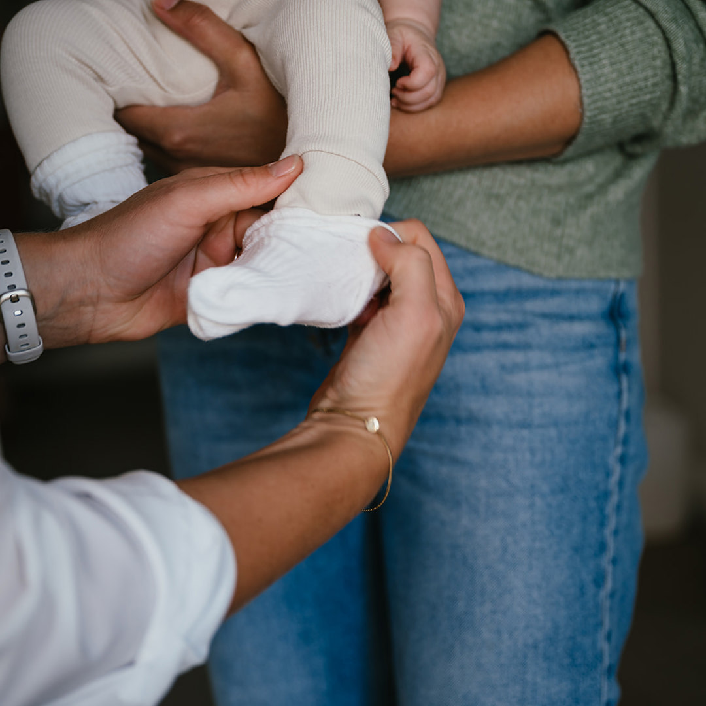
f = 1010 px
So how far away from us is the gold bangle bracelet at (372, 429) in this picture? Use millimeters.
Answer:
492 millimeters
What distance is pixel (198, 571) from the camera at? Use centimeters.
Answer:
39 centimeters
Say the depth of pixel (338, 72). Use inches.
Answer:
21 inches
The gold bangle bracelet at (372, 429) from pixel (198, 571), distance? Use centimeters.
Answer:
13 centimeters
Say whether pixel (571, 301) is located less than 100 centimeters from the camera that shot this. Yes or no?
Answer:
yes
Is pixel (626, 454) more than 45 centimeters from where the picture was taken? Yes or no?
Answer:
yes
